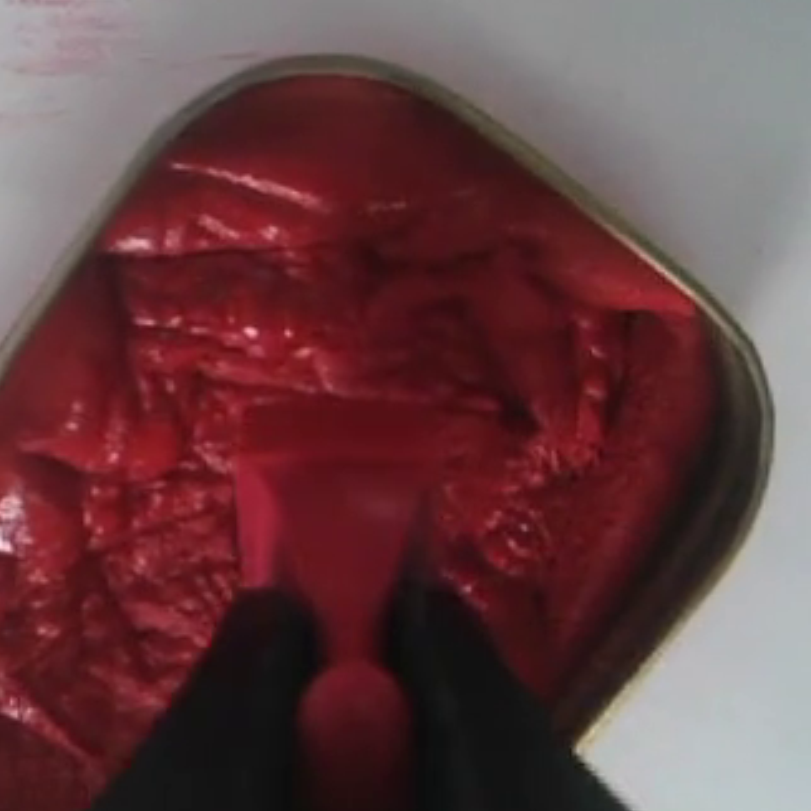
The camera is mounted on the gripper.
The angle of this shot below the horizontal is 74°.
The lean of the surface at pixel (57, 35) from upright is 89°.
